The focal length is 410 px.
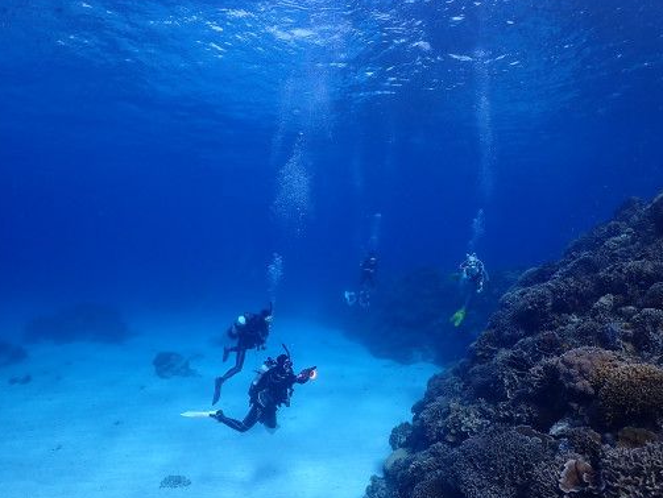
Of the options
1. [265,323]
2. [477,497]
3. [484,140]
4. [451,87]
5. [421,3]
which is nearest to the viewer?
[477,497]

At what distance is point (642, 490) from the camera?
3.09 m

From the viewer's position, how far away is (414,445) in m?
9.19

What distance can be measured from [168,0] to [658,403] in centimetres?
2128

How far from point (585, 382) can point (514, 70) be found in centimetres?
2427

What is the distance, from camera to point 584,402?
4714 mm

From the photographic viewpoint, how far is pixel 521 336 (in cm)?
816

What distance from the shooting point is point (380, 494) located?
9062 millimetres

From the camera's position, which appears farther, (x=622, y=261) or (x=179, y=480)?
(x=179, y=480)

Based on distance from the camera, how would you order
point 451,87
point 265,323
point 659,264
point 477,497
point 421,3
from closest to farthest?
point 477,497, point 659,264, point 265,323, point 421,3, point 451,87

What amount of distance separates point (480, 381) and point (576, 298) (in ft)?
8.35

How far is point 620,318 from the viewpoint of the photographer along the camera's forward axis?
6337 millimetres

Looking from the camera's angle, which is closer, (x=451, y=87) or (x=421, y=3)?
(x=421, y=3)

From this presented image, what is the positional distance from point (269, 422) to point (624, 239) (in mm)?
9853

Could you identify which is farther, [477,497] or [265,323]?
[265,323]

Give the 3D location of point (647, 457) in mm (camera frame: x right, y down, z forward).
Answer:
(2653, 1751, 3243)

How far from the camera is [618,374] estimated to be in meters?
4.24

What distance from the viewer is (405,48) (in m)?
21.1

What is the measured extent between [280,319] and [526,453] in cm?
3243

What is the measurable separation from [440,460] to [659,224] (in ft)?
22.9

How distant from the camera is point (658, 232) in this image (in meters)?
8.42

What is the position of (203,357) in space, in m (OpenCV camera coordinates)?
(-7.56, 6.49, 24.83)

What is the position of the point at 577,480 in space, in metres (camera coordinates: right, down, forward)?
(2.36, 2.21, 3.74)
